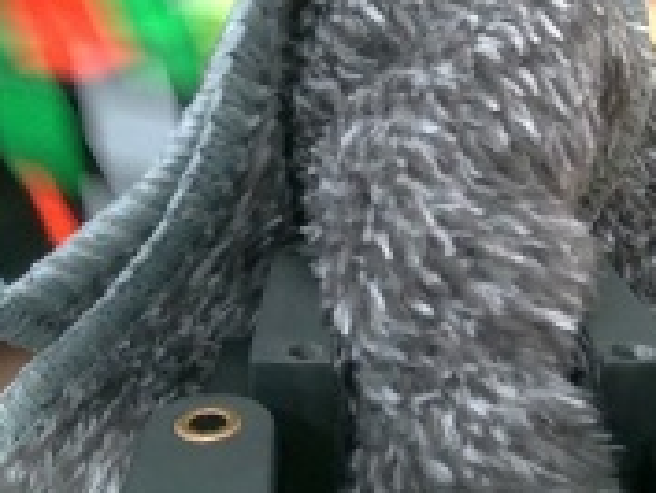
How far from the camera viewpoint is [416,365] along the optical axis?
0.255 ft

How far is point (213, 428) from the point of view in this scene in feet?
0.234

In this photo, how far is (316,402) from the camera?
2.98 inches

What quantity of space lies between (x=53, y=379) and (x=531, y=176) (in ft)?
0.201

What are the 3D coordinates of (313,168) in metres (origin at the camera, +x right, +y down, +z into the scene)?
(-0.002, -0.009, 0.095)

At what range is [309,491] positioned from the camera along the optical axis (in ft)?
0.251

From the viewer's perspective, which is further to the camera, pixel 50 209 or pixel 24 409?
pixel 50 209

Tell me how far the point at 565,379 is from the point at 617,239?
4.7 centimetres

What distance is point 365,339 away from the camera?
0.080 metres

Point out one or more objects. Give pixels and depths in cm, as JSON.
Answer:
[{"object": "fuzzy grey cloth", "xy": [472, 176], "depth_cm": 8.6}]

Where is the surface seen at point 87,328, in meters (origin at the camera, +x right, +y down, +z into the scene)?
(-0.029, 0.010, 0.097)

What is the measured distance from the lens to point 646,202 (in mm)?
120

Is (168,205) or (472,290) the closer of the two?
(472,290)

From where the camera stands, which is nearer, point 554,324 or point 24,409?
point 554,324

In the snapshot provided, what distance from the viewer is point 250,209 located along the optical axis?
3.94 inches

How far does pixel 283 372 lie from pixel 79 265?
0.131ft

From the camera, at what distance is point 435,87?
90 millimetres

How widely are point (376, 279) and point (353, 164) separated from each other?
0.58 inches
